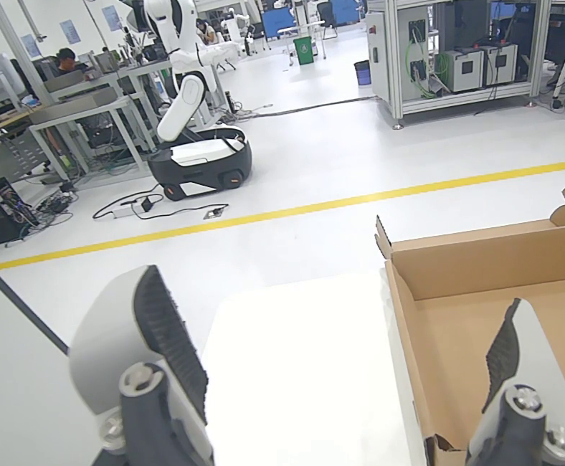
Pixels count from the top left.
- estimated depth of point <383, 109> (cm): 351.7
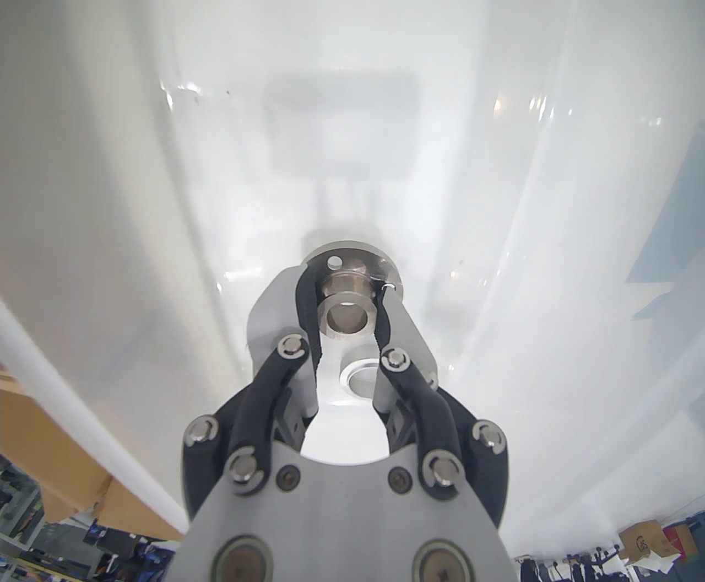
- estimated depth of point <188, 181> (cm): 13.3
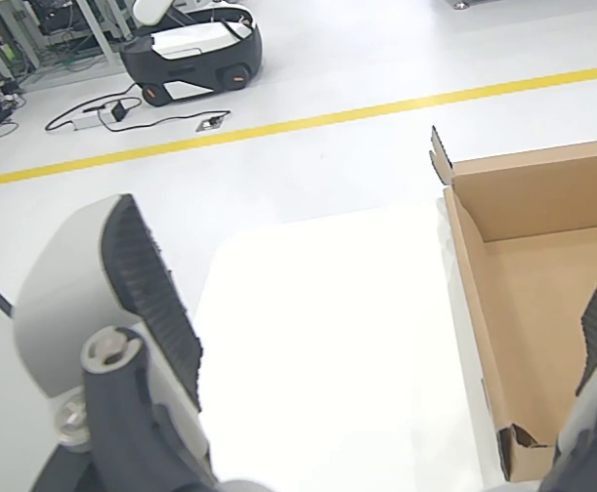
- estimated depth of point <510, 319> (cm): 33.8
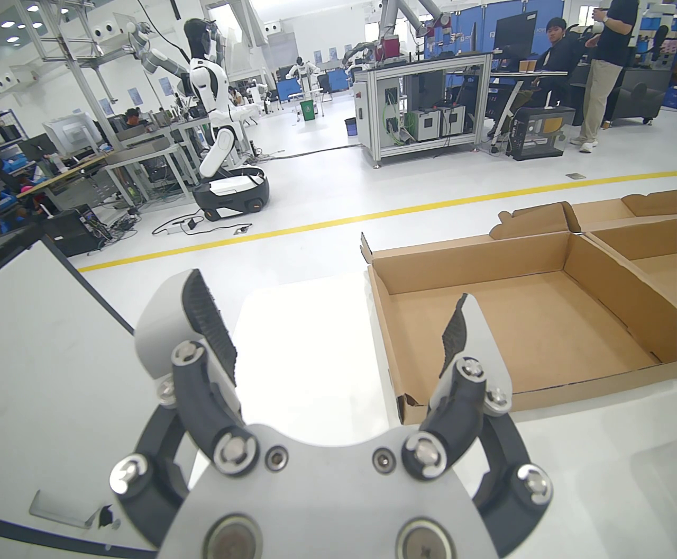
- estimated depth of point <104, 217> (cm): 334.6
